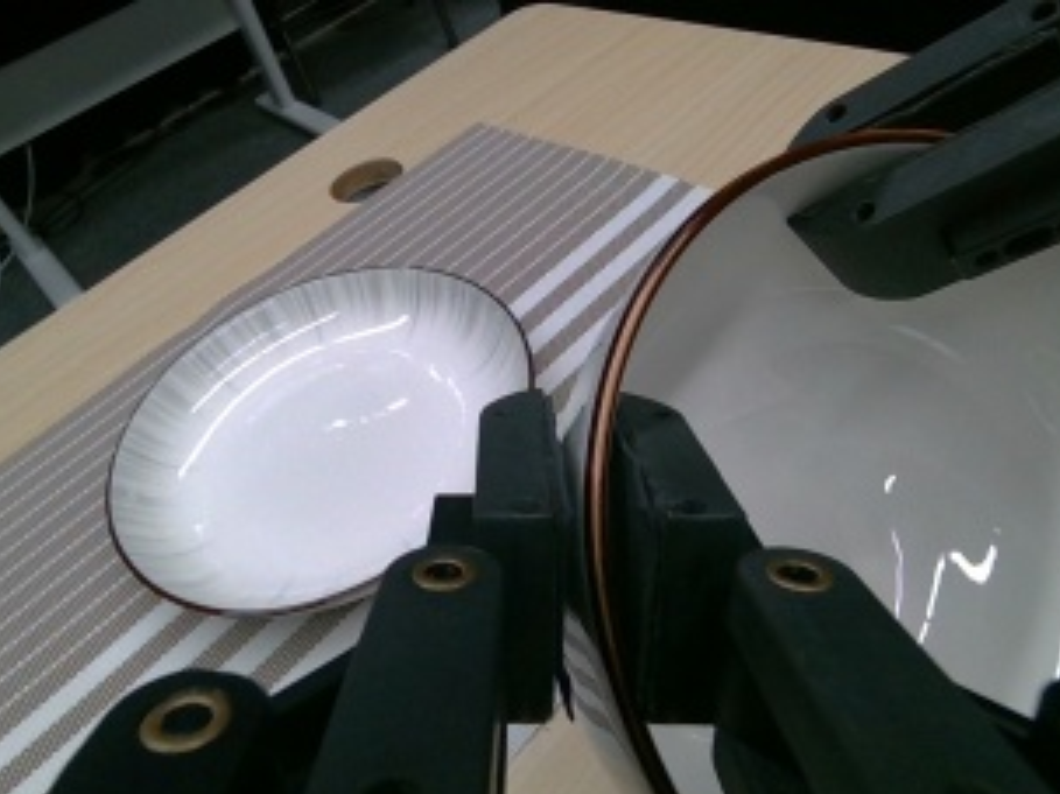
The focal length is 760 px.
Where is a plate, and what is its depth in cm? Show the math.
Position in the image: (302, 431)
Edge pixels: (162, 589), (466, 285)
Span in pixels = √((466 − 162)² + (589 − 285)²) = 430 px
True span ≈ 17.8 cm
Depth = focal length × true span ÷ span in pixels = 760 × 17.8 ÷ 430 = 31.5 cm
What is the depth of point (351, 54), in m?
2.266
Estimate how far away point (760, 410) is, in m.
0.140
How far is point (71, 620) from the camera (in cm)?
30.7
